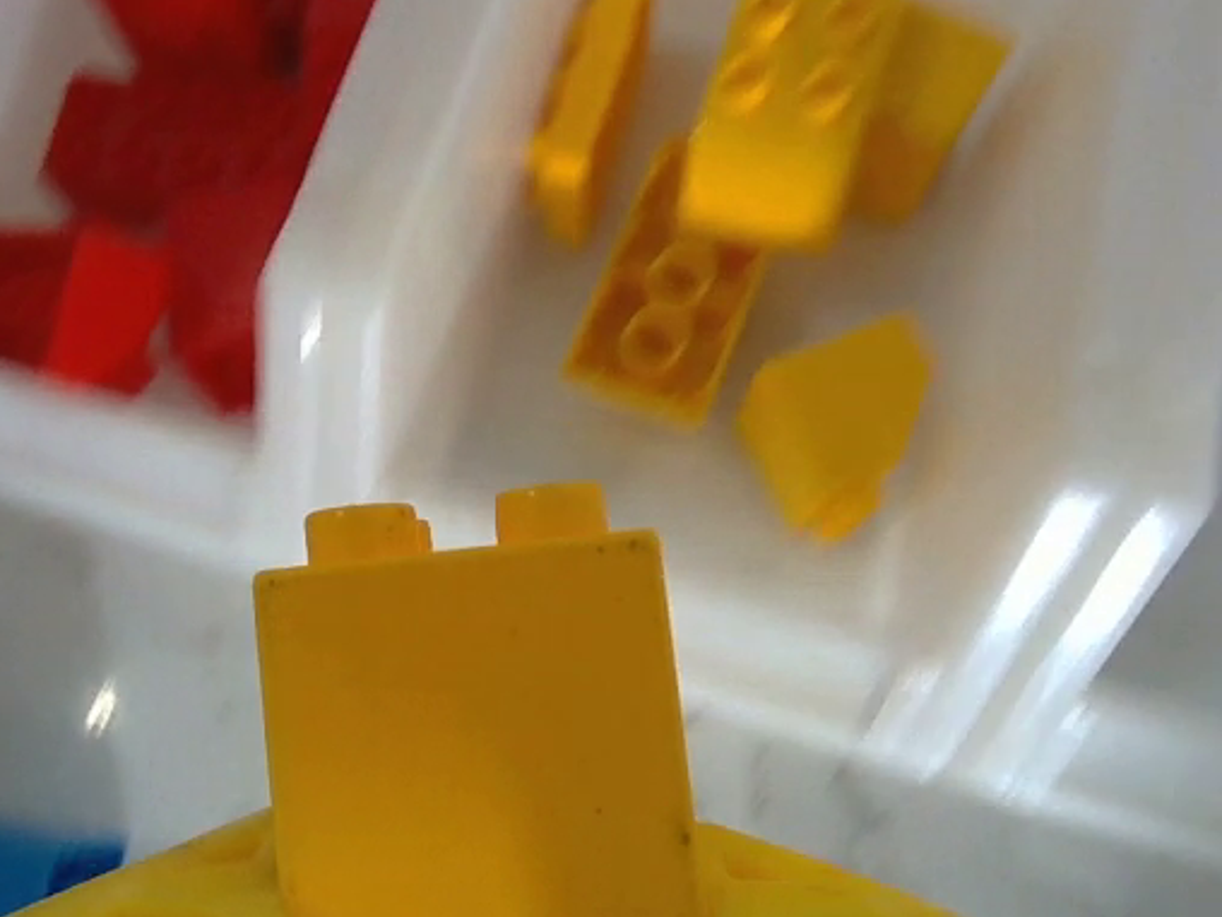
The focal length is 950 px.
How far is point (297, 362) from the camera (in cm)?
15.7
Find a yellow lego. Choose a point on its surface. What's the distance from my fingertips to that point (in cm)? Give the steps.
Where the fingertips would meet: pixel (501, 871), depth ≈ 9.3 cm
Yellow lego: pixel (665, 323), depth ≈ 19.9 cm
Ahead = object depth - fingertip depth = 19.9 - 9.3 = 10.6 cm
Right of the fingertips ≈ 3.5 cm
Down from the fingertips ≈ -7.4 cm
Distance = √(ahead² + right² + down²) = √(10.6² + 3.5² + (-7.4)²) = 13.4 cm
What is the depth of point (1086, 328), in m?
0.14
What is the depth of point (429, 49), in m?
0.16
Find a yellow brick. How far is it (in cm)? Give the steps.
Position in the image: (775, 143)
Edge pixels: (714, 76), (867, 119)
Span in the image = √((867 - 714)² + (119 - 76)²) = 159 px
Real span ≈ 3.1 cm
Depth = focal length · real span / span in the image = 950 · 3.1 / 159 = 18.5 cm
